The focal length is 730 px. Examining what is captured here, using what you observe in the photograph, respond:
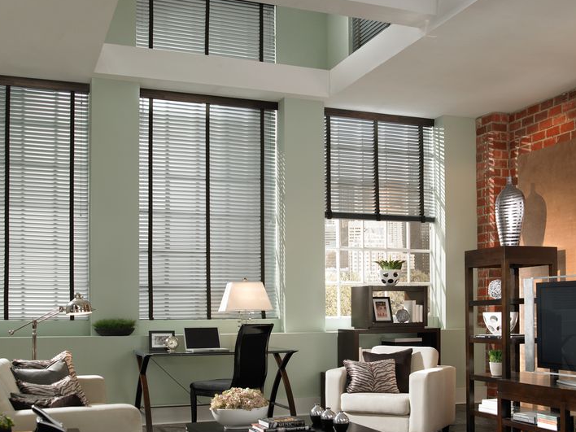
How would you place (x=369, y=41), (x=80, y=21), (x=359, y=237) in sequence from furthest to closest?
(x=359, y=237), (x=369, y=41), (x=80, y=21)

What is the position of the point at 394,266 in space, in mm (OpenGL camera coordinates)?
(1124, -530, -7710)

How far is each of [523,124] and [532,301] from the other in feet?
9.94

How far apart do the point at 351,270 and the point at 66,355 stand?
3865 millimetres

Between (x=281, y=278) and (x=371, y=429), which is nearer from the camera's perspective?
(x=371, y=429)

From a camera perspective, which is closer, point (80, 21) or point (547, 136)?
point (80, 21)

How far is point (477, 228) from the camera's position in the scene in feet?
27.7

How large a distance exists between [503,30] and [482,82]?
4.59ft

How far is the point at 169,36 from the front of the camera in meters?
7.57

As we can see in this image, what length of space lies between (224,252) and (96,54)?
2.38 metres

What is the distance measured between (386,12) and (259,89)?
2.04m

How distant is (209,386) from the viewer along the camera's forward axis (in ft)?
20.3

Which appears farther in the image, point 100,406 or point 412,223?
point 412,223

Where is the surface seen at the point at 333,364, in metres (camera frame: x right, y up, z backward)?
(0.47, -1.54, -7.65)

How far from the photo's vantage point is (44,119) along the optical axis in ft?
23.4

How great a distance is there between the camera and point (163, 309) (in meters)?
7.33

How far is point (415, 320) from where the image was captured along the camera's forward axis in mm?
7857

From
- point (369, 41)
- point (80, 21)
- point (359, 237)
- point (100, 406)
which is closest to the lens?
point (100, 406)

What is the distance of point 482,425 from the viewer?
6889mm

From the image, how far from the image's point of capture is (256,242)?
25.5 feet

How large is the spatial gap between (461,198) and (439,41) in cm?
275

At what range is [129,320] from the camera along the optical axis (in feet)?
22.7

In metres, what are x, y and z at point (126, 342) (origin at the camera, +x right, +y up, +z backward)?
(-1.51, -1.18, -6.83)
